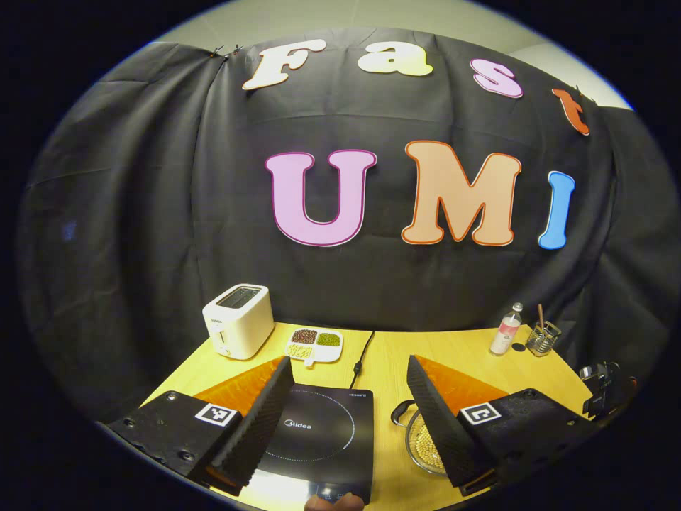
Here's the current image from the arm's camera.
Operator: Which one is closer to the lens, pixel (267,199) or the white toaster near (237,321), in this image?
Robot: white toaster near (237,321)
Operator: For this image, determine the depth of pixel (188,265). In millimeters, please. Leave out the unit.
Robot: 650
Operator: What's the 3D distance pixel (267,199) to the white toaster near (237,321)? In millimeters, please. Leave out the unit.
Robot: 388
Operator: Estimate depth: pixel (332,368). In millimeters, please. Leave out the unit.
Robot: 517
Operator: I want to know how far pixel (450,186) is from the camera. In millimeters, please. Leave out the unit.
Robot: 510
